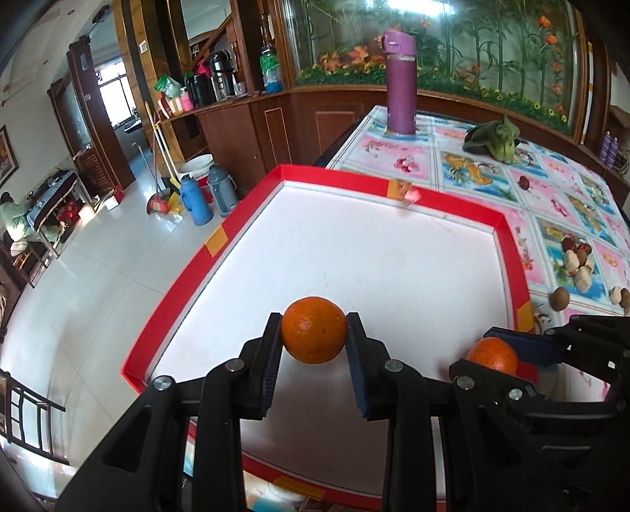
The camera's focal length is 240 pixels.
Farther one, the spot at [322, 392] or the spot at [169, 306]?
The spot at [169, 306] is further.
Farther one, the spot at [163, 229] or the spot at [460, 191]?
The spot at [163, 229] is further.
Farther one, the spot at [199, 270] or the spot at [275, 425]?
The spot at [199, 270] is further.
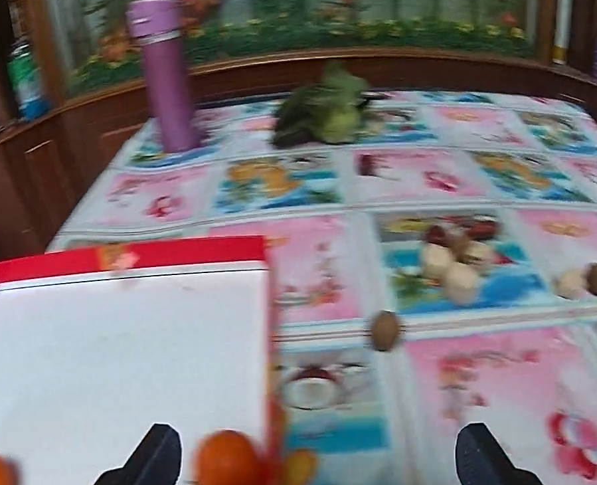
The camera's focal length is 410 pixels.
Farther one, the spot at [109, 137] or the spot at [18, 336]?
The spot at [109, 137] is further.
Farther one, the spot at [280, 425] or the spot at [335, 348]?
The spot at [335, 348] is further.
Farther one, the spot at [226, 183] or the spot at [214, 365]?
The spot at [226, 183] is further.
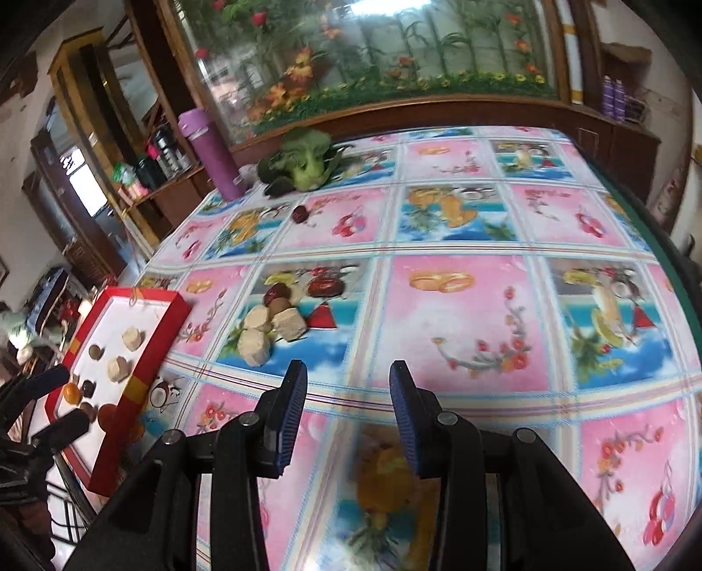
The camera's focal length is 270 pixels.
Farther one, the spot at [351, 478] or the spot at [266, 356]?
The spot at [266, 356] is further.
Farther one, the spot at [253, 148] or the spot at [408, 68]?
The spot at [253, 148] is further.
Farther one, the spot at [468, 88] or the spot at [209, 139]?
The spot at [468, 88] is further.
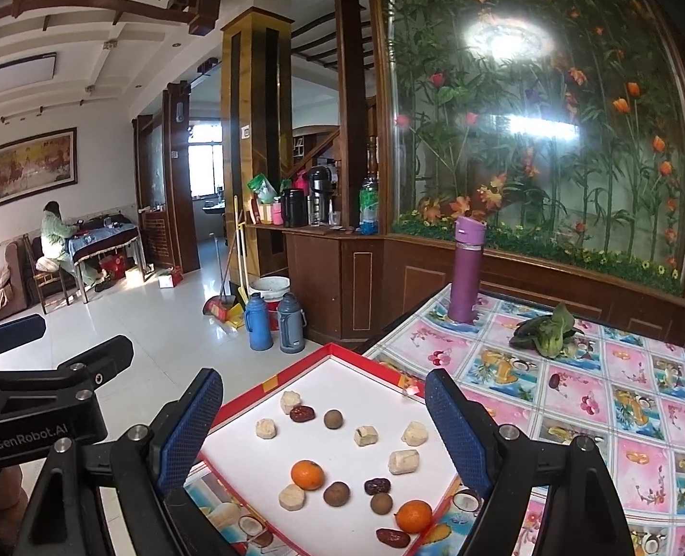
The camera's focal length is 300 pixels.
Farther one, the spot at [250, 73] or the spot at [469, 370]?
The spot at [250, 73] is further.
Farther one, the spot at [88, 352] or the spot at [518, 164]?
The spot at [518, 164] is further.
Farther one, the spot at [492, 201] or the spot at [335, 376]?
The spot at [492, 201] is further.
